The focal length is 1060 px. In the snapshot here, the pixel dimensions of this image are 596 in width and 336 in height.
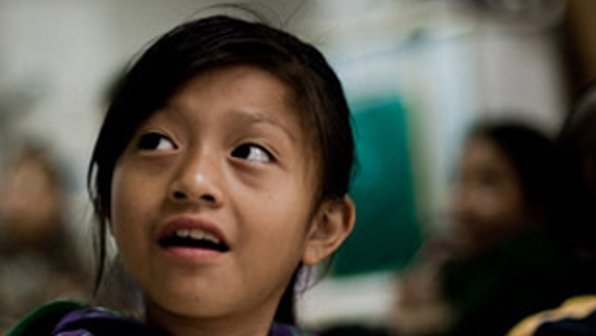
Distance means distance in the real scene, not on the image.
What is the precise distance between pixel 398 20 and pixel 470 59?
46 centimetres

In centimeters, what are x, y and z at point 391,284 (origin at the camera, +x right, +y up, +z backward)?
(37, -47, -430)

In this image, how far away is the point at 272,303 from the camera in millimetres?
910

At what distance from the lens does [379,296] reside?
164 inches

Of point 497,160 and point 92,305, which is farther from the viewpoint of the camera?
point 497,160

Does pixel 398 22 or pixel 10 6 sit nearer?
pixel 398 22

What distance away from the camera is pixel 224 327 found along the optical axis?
87cm

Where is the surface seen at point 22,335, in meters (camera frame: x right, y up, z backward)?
(-0.24, -0.15, -0.91)

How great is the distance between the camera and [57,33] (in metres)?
6.55

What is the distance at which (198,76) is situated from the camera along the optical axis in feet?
2.81

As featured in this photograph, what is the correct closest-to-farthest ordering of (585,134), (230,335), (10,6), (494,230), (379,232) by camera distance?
(230,335) → (585,134) → (494,230) → (379,232) → (10,6)

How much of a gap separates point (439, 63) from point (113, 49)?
2.63m

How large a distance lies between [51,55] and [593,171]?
5647 millimetres

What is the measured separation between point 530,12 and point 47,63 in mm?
2925

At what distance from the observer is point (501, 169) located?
106 inches

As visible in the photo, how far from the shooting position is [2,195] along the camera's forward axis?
382cm

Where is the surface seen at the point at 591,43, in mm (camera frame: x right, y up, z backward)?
(1422, 605, -5363)

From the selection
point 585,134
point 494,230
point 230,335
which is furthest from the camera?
point 494,230

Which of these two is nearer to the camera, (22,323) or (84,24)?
(22,323)

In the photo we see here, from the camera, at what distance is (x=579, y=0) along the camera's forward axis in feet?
18.1

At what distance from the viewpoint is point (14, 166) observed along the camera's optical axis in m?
3.85

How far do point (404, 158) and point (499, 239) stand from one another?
2319 mm

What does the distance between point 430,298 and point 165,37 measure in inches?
97.3
